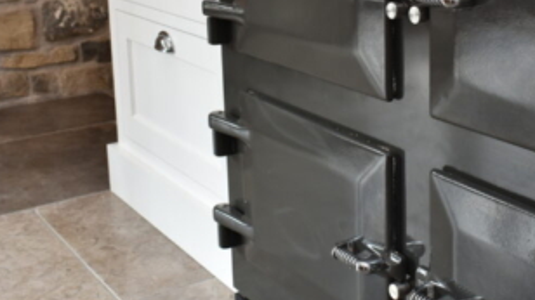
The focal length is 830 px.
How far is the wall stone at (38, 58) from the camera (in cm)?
304.2
